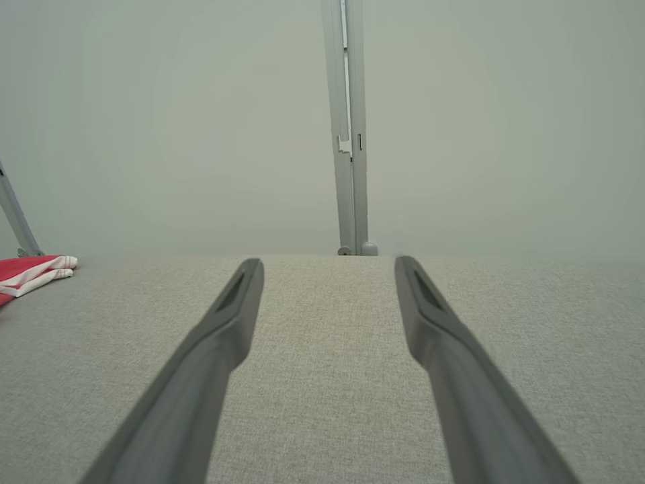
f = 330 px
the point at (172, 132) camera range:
78.7 centimetres.
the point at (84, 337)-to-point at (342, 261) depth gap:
13.5 centimetres.
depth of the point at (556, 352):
28.9 centimetres.
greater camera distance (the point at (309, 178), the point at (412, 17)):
The point at (309, 178).
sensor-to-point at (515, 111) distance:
65.5 centimetres.
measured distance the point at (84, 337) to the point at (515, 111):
79.9 centimetres.
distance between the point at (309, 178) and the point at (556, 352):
59.6 centimetres.
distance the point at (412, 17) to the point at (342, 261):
49.3 centimetres.
